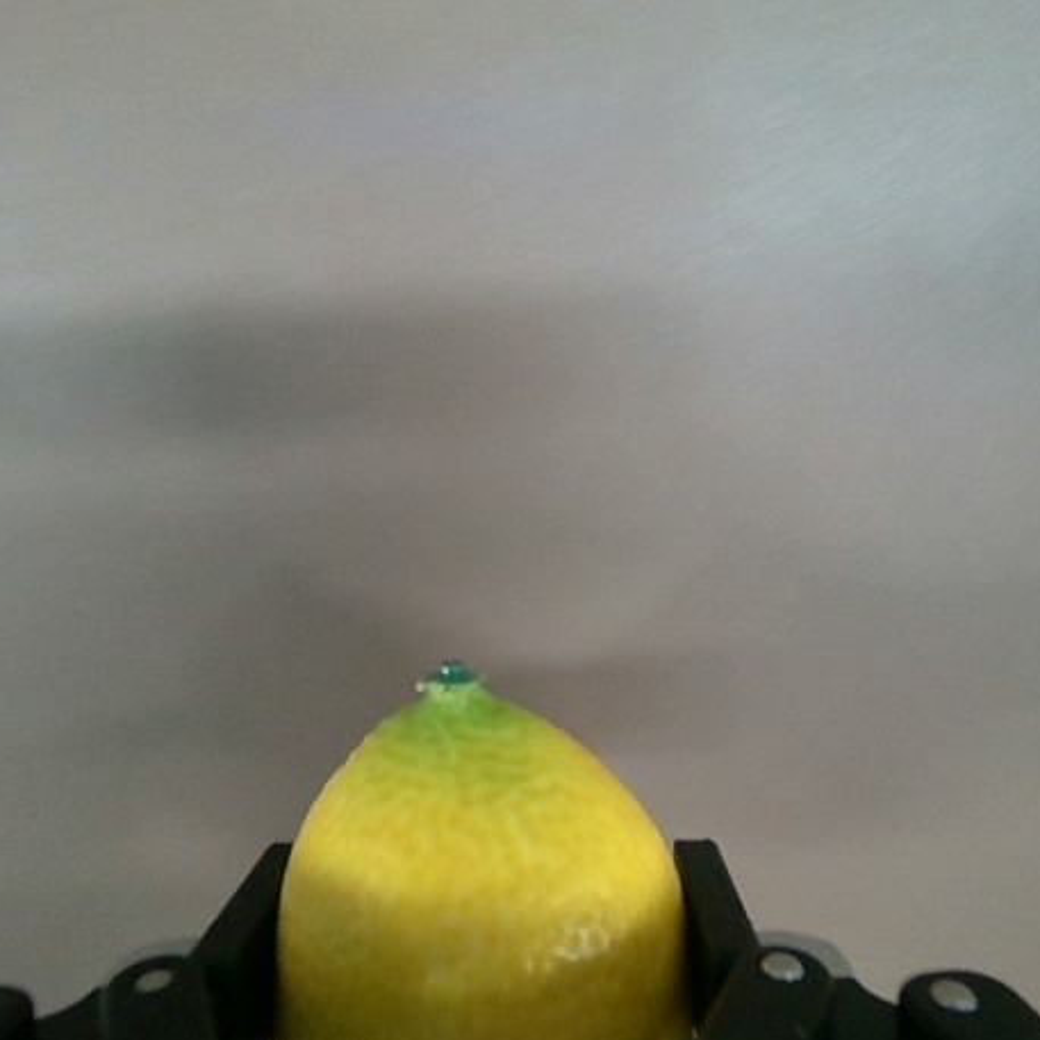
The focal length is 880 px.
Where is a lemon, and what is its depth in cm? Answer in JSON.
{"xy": [483, 900], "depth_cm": 11.3}
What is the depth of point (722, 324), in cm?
18.6
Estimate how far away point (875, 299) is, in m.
0.185
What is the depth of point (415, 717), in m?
0.136
